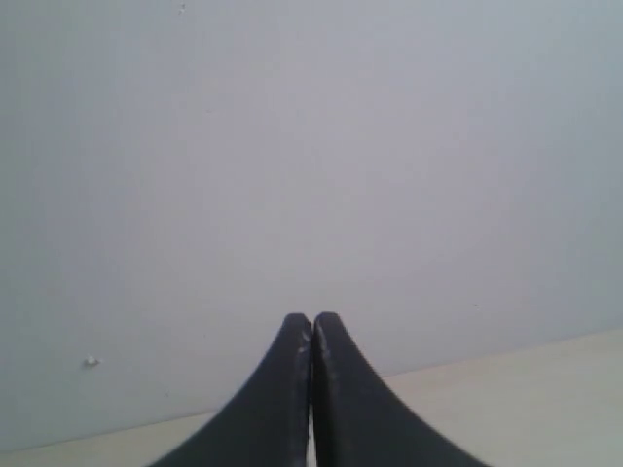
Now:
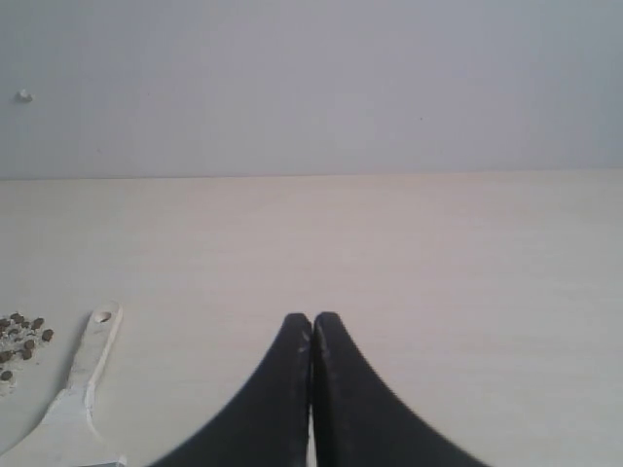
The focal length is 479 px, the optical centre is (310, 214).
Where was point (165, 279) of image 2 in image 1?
out of view
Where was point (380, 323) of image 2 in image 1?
out of view
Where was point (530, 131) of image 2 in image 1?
[602, 294]
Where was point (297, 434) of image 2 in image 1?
on the gripper
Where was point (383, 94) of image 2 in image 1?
[438, 290]
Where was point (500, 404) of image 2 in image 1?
out of view
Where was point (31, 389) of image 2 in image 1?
out of view
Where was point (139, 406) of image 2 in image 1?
out of view
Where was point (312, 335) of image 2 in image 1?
on the gripper
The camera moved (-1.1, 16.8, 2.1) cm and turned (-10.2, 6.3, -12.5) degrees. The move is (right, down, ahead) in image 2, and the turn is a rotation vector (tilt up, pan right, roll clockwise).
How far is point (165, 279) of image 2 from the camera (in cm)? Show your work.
In image 1: out of view, so can't triangulate
Depth ~ 48.3 cm
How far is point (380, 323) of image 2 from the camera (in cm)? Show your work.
In image 1: out of view, so can't triangulate
Depth ~ 41.4 cm
